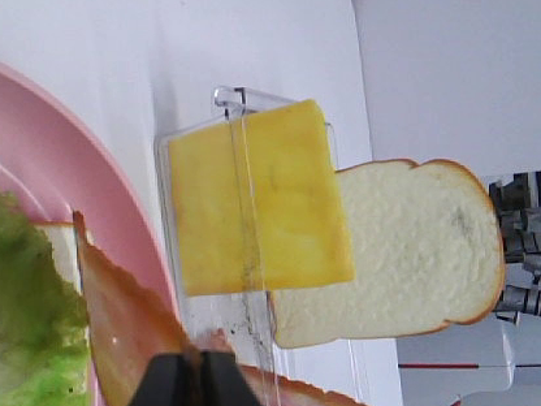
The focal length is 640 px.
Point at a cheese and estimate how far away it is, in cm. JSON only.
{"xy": [260, 223], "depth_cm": 28.9}
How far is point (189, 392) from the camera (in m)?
0.10
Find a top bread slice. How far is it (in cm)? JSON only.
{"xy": [422, 223], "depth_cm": 36.3}
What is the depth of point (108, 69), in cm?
29.4
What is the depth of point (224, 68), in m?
0.40
